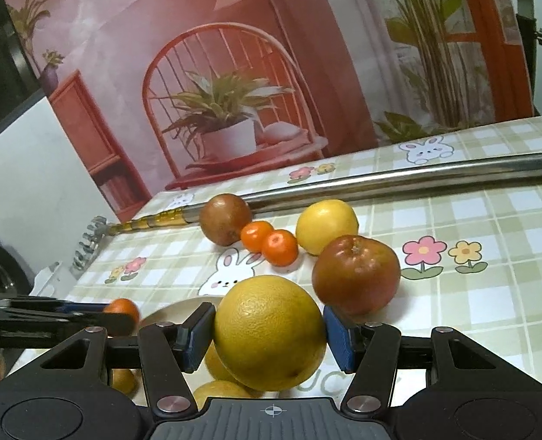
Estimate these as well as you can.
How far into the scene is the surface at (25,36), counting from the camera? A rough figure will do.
About 27 inches from the camera.

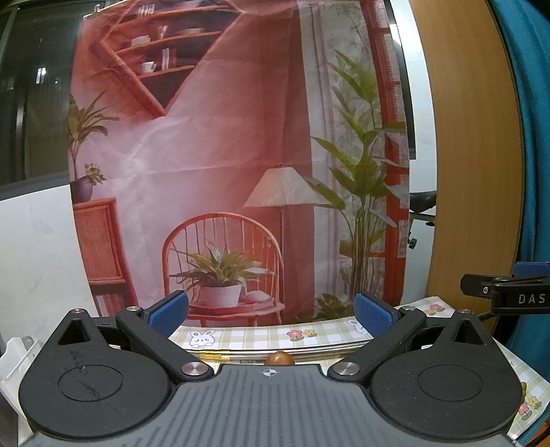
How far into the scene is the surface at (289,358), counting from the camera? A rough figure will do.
About 20 inches from the camera.

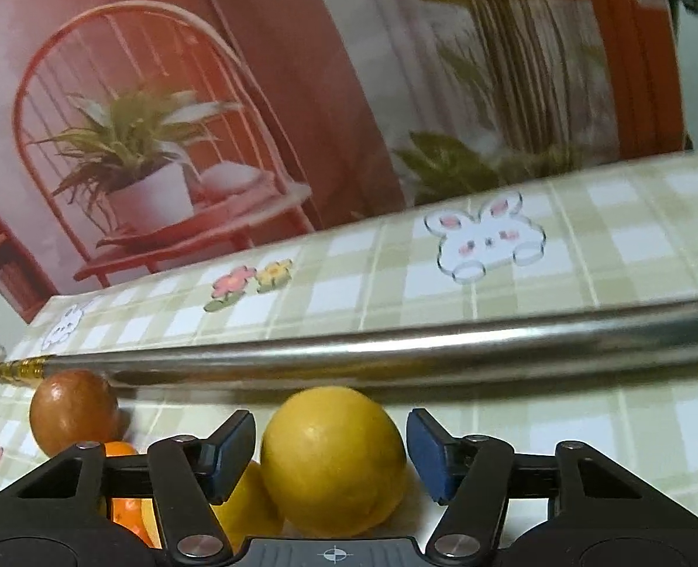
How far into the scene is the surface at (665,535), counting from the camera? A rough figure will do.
About 2 inches from the camera.

